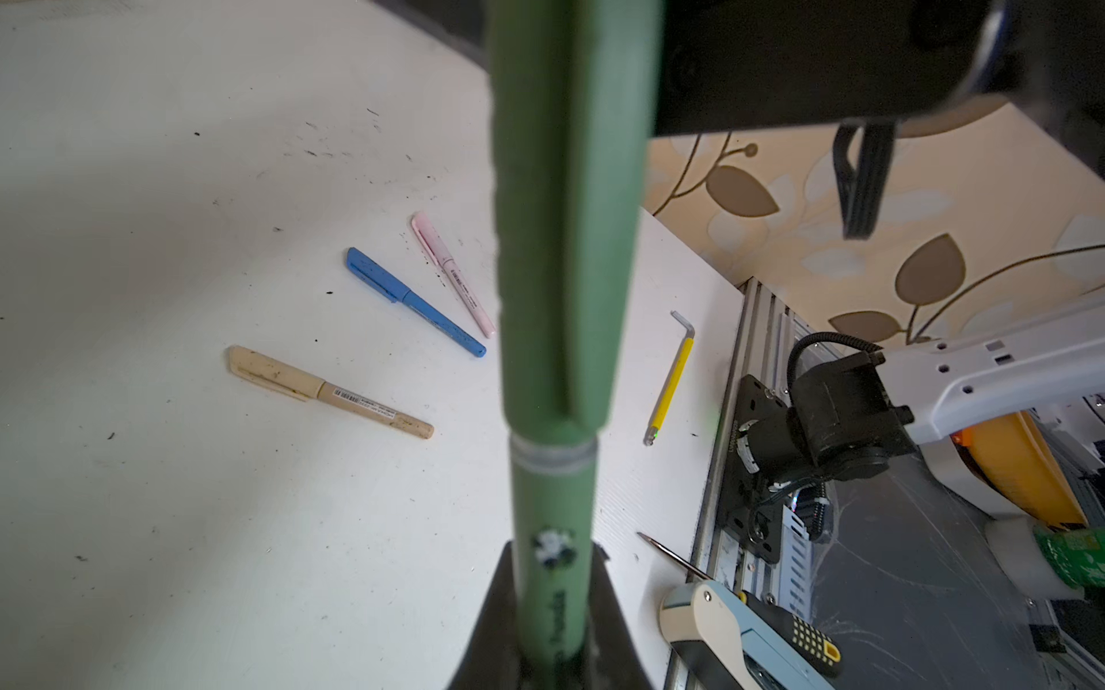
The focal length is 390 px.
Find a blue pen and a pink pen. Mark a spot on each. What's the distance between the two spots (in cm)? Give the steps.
Blue pen: at (366, 269), depth: about 32.0 cm
Pink pen: at (427, 236), depth: about 36.6 cm
Offset in the image plane: about 5.3 cm
Depth offset = 36.6 - 32.0 = 4.6 cm
Total distance = sqrt(offset in the image plane^2 + depth offset^2) = sqrt(5.3^2 + 4.6^2) = 7.0 cm
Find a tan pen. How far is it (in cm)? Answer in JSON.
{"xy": [285, 379], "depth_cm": 25.7}
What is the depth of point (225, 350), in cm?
25.8
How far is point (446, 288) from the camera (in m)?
0.358
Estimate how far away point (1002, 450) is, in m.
0.530
